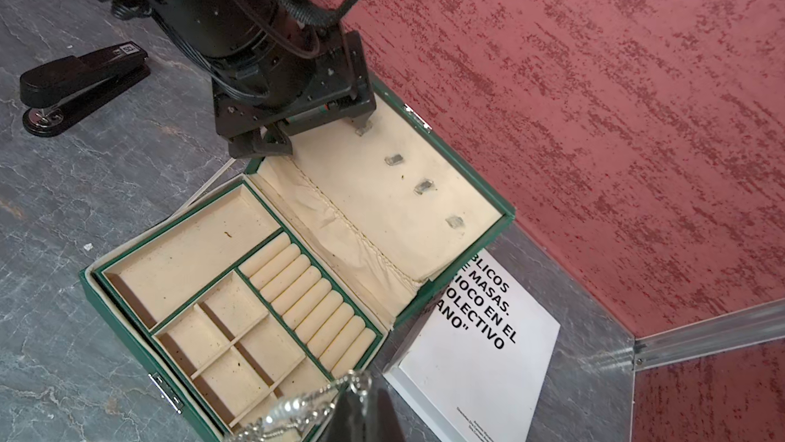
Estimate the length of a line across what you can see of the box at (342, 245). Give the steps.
True size ≈ 30.3 cm
Edge pixels: (166, 398), (452, 150)
Size in pixels = √((452 - 166)² + (398 - 150)²) = 379 px
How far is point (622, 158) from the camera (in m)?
0.546
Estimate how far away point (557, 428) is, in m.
0.484
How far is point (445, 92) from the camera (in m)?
0.648
